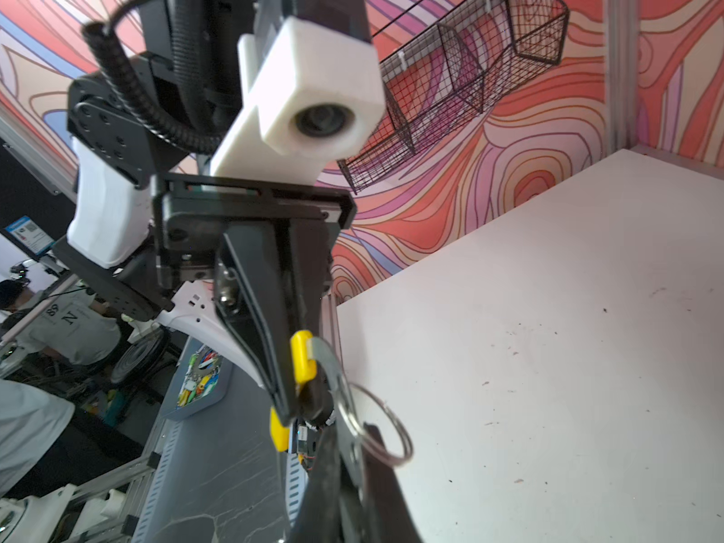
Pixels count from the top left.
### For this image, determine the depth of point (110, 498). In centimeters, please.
~66 centimeters

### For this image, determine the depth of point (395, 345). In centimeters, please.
~61 centimeters

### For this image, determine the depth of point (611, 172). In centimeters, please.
~64 centimeters

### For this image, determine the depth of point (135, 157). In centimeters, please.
~19 centimeters

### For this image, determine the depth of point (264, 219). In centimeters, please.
~14 centimeters

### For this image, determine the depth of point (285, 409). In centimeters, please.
~12 centimeters

